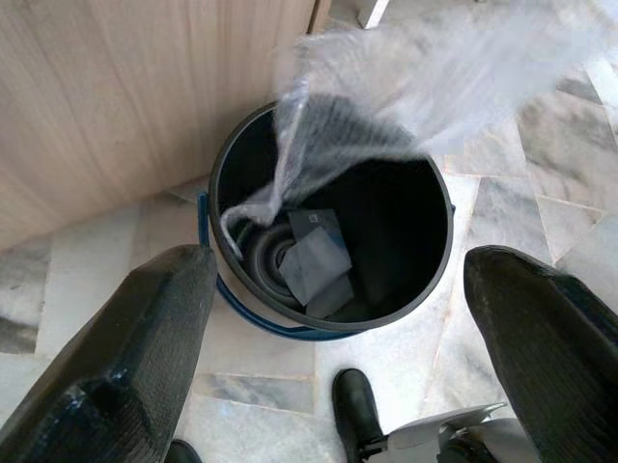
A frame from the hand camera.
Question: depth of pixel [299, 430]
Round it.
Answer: 61cm

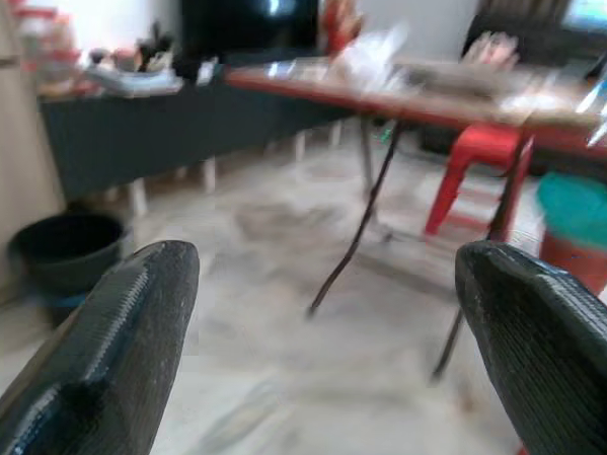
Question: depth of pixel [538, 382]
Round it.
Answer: 7cm

